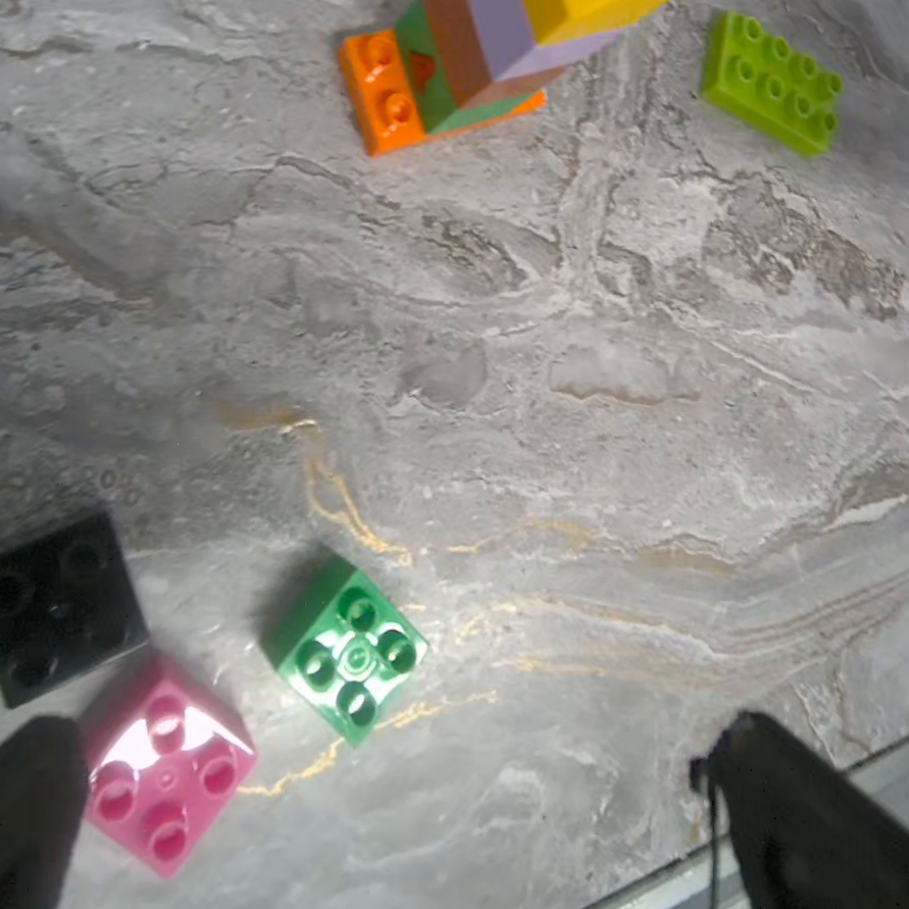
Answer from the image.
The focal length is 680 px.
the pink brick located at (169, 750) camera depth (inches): 6
